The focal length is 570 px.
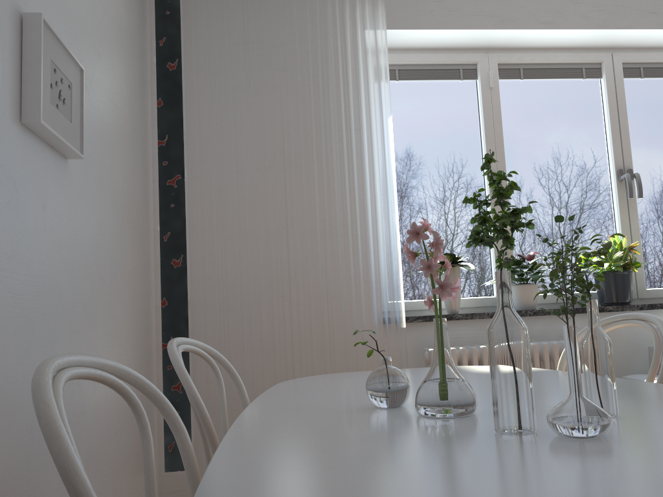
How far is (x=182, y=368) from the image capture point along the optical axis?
1281mm

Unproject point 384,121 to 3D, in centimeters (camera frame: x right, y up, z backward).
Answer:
(27, 69, -292)

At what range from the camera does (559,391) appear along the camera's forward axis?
1.20 m

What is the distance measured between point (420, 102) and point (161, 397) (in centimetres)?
270

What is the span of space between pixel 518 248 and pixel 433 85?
3.46ft

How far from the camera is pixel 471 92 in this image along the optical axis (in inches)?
130

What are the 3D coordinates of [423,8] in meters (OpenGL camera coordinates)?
(0.49, 1.34, -3.06)

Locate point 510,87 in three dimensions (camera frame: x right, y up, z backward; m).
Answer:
(1.04, 0.99, -3.34)

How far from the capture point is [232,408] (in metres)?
2.67

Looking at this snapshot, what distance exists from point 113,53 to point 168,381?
4.87 ft

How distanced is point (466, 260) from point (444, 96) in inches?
37.4

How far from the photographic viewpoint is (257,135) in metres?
2.81

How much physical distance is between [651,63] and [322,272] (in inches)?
94.1

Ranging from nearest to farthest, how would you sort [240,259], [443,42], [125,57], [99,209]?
[99,209]
[125,57]
[240,259]
[443,42]

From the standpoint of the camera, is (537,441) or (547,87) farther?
(547,87)

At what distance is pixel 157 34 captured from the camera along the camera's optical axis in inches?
115

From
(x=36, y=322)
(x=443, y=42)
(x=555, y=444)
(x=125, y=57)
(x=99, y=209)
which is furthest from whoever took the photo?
(x=443, y=42)

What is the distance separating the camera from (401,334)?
9.14 ft

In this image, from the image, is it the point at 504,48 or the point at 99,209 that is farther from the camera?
the point at 504,48

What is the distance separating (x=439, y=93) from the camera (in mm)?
3293

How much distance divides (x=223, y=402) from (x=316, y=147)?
1612mm

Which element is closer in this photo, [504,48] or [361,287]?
[361,287]

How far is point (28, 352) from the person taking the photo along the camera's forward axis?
1337 millimetres
